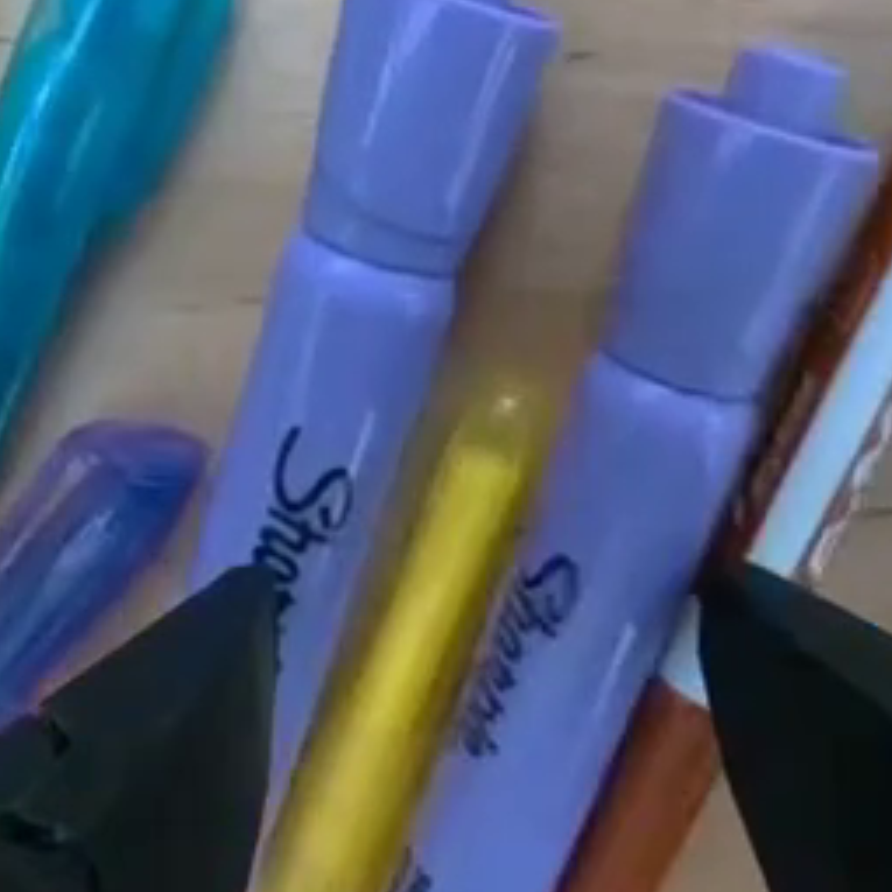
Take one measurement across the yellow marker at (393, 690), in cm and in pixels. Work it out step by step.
Physical size ≈ 1.1 cm
Edge pixels: (350, 675), (448, 711)
Size in the image = sqrt((448 - 350)^2 + (711 - 675)^2) = 104 px
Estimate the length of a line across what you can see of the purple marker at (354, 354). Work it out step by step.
Physical size ≈ 1.6 cm
Edge pixels: (264, 322), (429, 381)
Size in the image = sqrt((429 - 264)^2 + (381 - 322)^2) = 175 px
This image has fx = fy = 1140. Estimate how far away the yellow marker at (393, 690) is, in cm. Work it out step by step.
Distance = focal length * physical size / size in the image = 1140 * 1.1 / 104 = 12.1 cm
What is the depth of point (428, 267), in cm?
10.2
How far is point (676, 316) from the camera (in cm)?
9.8
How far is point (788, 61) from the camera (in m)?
0.09
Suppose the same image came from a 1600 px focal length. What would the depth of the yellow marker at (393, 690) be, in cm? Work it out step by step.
Distance = focal length * physical size / size in the image = 1600 * 1.1 / 104 = 16.9 cm
